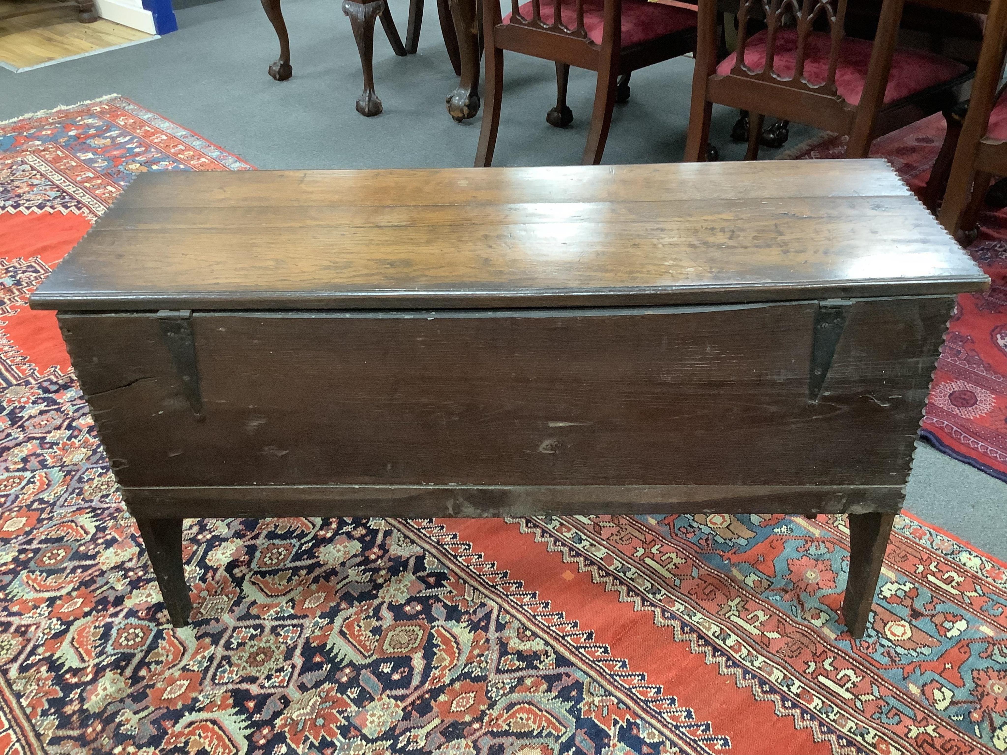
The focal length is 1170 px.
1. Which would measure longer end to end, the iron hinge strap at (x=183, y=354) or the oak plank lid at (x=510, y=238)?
the oak plank lid
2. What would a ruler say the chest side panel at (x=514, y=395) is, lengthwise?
3.3ft
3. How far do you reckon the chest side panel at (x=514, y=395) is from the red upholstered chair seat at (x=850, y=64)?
4.1ft
